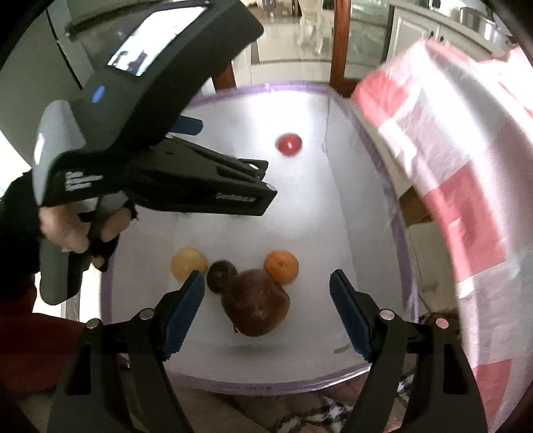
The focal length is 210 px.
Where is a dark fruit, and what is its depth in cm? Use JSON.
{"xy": [220, 273], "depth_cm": 22.3}
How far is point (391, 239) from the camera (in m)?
0.147
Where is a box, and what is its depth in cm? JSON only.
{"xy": [266, 88], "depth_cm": 24.0}
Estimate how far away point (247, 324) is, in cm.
17.7
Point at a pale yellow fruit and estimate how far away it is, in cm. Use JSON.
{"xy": [188, 263], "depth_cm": 22.0}
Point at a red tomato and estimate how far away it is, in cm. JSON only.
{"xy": [288, 144], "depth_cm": 30.5}
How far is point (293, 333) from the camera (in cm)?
20.9
